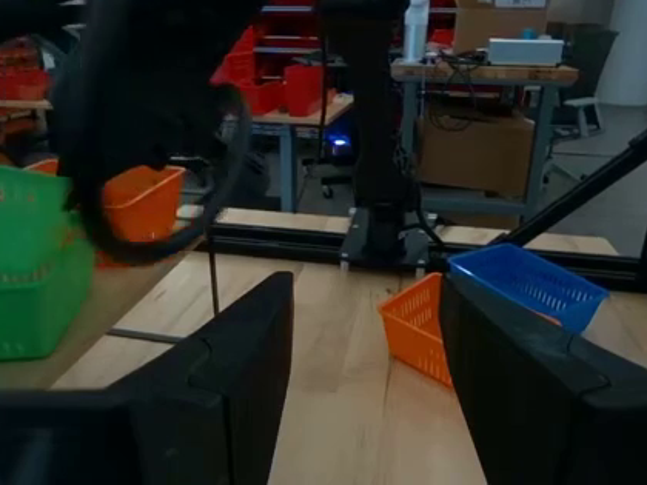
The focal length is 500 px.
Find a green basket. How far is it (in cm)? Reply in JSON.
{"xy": [13, 308], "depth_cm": 27.6}
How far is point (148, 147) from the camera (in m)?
0.225
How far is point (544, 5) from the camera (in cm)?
247.8
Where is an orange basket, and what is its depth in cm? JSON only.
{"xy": [130, 205], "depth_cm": 39.8}
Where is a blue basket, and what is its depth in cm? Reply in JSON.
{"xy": [527, 279], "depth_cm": 65.1}
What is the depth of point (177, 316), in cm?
62.3
